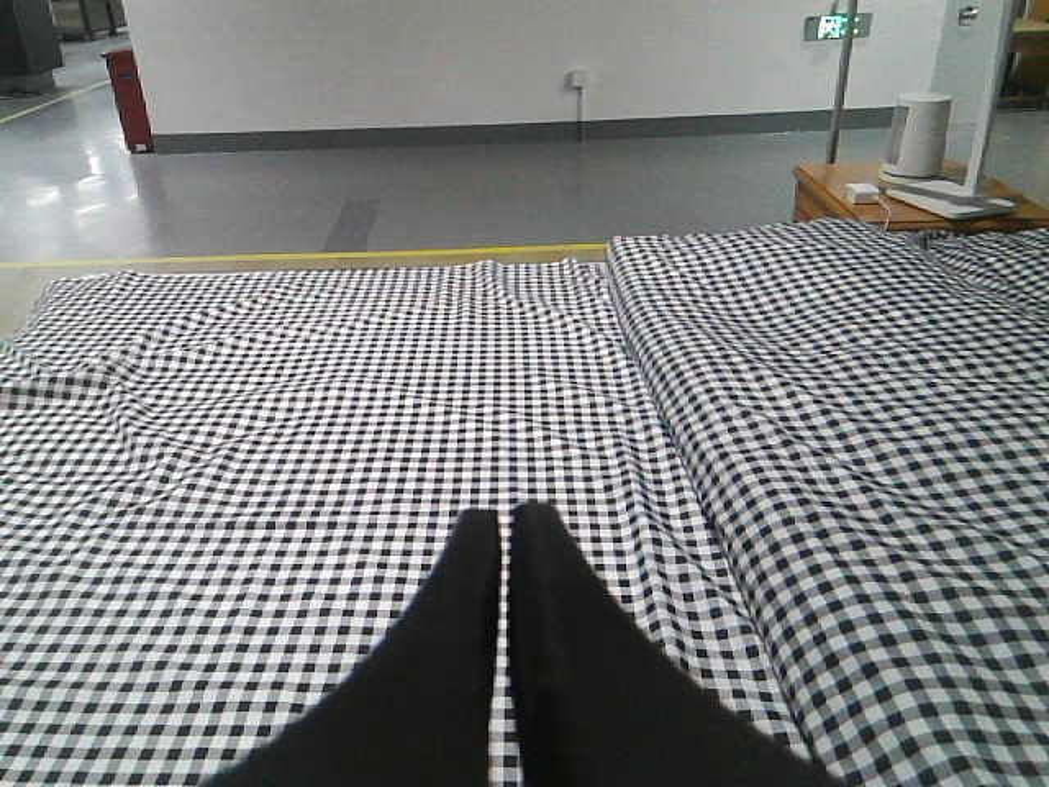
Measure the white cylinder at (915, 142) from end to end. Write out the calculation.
Physical size: about 18.8 cm
Edges: (911, 177), (923, 92)
Size in pixels = sqrt((923 - 911)^2 + (177 - 92)^2) = 86 px
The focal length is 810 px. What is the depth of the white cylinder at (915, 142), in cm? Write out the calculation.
Depth = focal length * physical size / size in pixels = 810 * 18.8 / 86 = 177.1 cm
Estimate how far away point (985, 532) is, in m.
0.68
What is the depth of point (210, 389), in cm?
112.3
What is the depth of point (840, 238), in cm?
133.1
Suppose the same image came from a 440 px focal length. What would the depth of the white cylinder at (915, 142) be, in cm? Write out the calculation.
Depth = focal length * physical size / size in pixels = 440 * 18.8 / 86 = 96.2 cm
